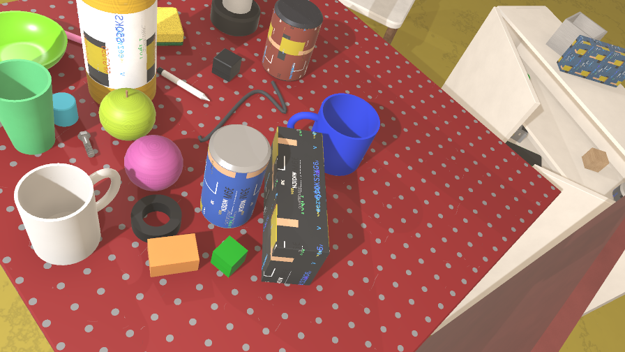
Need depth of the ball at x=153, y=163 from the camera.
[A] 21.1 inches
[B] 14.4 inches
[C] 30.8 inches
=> A
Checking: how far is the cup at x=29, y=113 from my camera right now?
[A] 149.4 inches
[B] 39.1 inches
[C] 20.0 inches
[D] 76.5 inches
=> C
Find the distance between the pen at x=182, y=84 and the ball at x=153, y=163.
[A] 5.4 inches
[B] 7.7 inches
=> B
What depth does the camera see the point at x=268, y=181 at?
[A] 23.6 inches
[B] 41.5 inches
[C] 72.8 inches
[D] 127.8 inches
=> A
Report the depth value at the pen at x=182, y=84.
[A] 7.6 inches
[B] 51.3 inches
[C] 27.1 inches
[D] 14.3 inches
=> C
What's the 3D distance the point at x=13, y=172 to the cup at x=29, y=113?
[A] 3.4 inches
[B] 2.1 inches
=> A
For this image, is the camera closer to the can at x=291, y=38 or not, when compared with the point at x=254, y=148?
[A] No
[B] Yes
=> A
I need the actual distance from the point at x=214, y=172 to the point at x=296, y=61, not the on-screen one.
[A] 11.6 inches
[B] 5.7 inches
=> A
